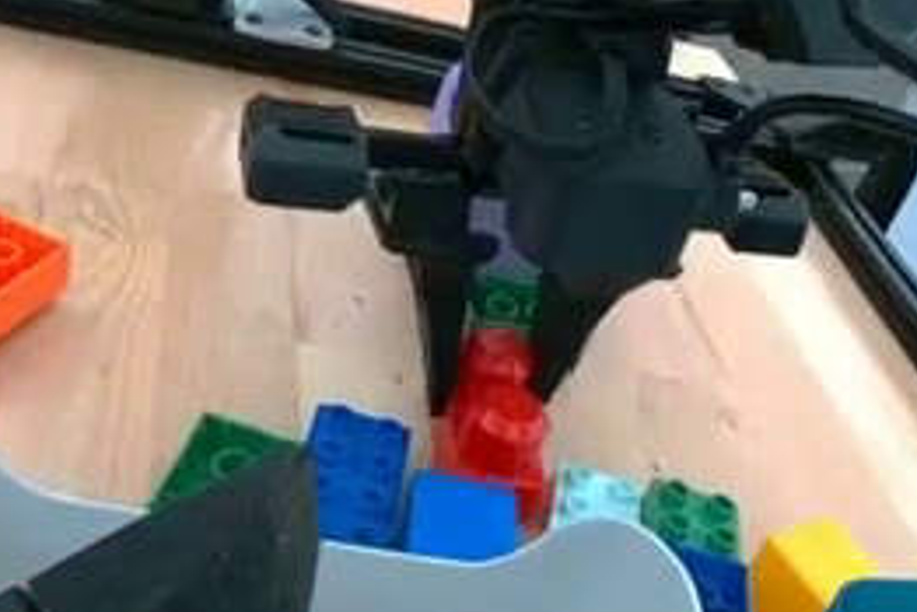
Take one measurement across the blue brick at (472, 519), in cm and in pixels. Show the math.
Physical size ~ 3.1 cm
Opposite edges: (412, 512), (516, 525)
Size in the image = sqrt((516 - 412)**2 + (525 - 512)**2) = 105 px
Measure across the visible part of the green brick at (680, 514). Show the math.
Physical size ~ 3.3 cm
Opposite edges: (641, 503), (739, 531)
Size in the image = sqrt((739 - 641)**2 + (531 - 503)**2) = 102 px
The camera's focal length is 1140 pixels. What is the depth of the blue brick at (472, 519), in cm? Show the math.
Depth = focal length * physical size / size in the image = 1140 * 3.1 / 105 = 33.7 cm
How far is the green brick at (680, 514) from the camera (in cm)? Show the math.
Depth = focal length * physical size / size in the image = 1140 * 3.3 / 102 = 36.9 cm
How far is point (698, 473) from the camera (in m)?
0.433
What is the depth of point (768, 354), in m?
0.518
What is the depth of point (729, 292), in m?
0.556
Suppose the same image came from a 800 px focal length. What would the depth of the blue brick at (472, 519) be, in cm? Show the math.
Depth = focal length * physical size / size in the image = 800 * 3.1 / 105 = 23.6 cm
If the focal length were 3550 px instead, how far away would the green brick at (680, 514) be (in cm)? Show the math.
Depth = focal length * physical size / size in the image = 3550 * 3.3 / 102 = 114.9 cm
